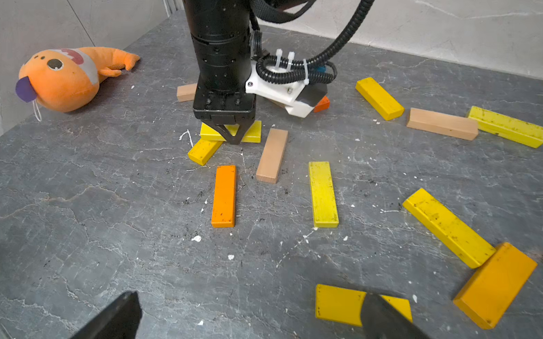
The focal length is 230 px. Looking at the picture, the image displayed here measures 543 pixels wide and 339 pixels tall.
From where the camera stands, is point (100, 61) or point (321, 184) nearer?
point (321, 184)

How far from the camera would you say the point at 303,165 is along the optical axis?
14.09 inches

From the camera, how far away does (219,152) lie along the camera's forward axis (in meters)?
0.375

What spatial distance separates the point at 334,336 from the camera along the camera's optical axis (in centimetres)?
24.1

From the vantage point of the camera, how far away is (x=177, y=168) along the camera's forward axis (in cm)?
36.0

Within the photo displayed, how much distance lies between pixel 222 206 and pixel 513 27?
0.576m

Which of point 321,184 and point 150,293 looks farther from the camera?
point 321,184

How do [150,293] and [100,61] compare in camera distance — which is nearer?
[150,293]

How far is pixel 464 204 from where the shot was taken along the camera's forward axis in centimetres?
31.9

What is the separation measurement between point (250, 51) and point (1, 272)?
0.411 meters

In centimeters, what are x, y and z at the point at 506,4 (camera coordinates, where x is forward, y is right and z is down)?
(42.8, 39.6, -26.0)

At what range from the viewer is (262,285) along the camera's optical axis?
26.6 cm

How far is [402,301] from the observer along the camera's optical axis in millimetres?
245

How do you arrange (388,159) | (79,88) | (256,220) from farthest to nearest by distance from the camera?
(79,88) > (388,159) > (256,220)

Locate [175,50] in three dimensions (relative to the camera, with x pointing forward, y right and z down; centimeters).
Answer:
(56.3, -24.2, -27.8)

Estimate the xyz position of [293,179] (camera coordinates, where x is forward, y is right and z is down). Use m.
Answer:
(0.344, 0.030, 0.014)

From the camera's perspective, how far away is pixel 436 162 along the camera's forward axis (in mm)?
356

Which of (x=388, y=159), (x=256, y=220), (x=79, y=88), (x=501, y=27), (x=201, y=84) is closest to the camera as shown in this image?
(x=201, y=84)

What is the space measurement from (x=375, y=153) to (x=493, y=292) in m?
0.192

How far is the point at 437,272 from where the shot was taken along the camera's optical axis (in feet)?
0.898

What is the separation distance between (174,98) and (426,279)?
0.485 meters

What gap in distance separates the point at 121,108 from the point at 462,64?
67.8 cm

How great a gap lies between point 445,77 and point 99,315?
58.0 cm
